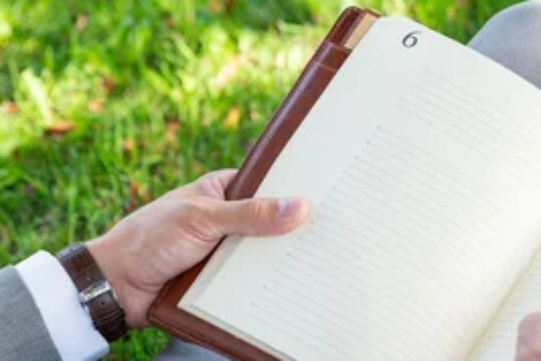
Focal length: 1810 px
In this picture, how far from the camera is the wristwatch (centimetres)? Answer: 98.6 cm.
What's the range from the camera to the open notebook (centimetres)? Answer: 94.0 cm.
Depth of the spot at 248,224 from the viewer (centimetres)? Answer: 95.0 cm.
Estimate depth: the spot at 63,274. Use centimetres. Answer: 98.3 cm.
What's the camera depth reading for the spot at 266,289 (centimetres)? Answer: 94.1 cm.
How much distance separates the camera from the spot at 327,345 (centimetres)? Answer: 91.9 cm.
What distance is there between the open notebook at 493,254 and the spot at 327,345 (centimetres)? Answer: 10.0 cm.
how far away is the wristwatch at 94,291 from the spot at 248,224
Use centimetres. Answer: 9.9 cm.
